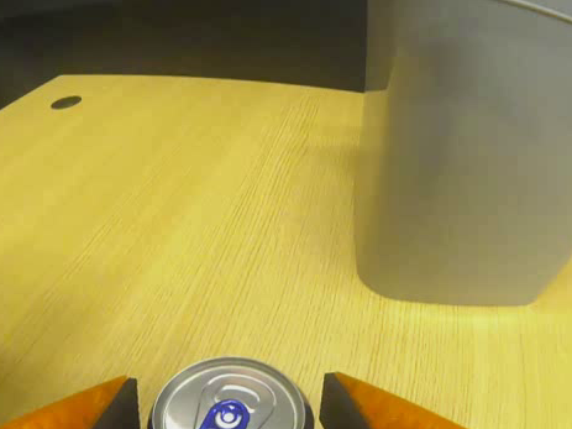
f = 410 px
viewer distance to pixel 130,115: 0.496 meters.
less depth (pixel 171,146 vs pixel 286,93): Pixel 171,146.
closer one (pixel 174,370, pixel 110,83): Pixel 174,370.
pixel 73,324 camera range: 0.247 meters.
3D distance between pixel 130,115 and pixel 174,370: 0.405 meters.
distance camera to pixel 109,237: 0.317 meters.
pixel 110,83 / pixel 286,93 distance: 0.306 meters.
pixel 109,237–pixel 73,324 distance: 0.099 meters.
